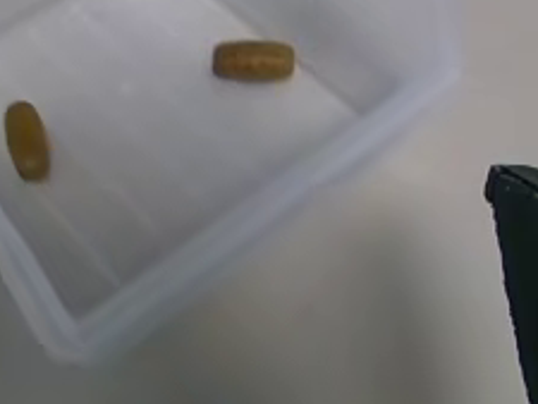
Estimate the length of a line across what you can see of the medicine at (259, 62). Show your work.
Actual size ≈ 1.8 cm
Edge pixels: (214, 62), (295, 62)
Size in the image = 295 - 214 = 81 px
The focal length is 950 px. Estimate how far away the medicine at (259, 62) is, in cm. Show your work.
Distance = focal length * actual size / size in the image = 950 * 1.8 / 81 = 21.1 cm
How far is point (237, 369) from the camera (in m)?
0.171
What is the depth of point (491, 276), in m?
0.177
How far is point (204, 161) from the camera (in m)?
0.202
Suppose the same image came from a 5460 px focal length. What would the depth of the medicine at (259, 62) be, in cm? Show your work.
Distance = focal length * actual size / size in the image = 5460 * 1.8 / 81 = 121.3 cm
